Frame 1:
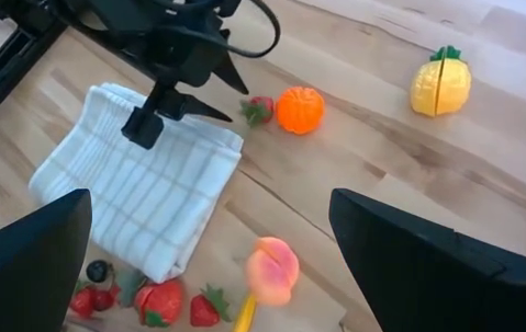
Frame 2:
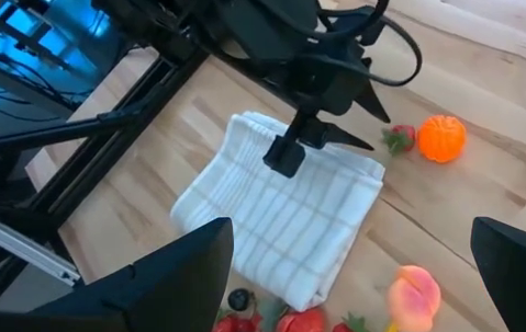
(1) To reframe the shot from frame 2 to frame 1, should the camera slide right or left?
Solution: right
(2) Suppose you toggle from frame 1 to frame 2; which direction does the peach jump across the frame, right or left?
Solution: right
